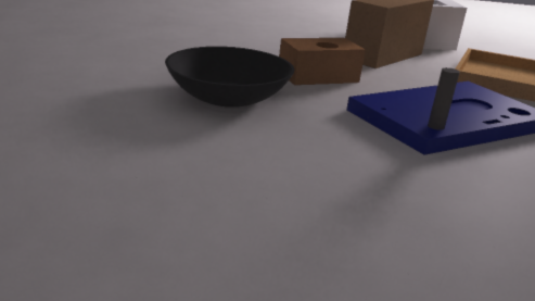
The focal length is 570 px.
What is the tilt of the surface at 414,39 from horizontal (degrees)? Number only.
90
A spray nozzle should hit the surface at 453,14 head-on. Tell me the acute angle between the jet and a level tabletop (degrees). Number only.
0
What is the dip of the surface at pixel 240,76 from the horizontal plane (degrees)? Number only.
36
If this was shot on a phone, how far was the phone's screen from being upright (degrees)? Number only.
25
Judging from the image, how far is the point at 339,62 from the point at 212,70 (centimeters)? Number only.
14.3
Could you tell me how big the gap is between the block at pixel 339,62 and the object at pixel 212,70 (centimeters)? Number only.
2.4
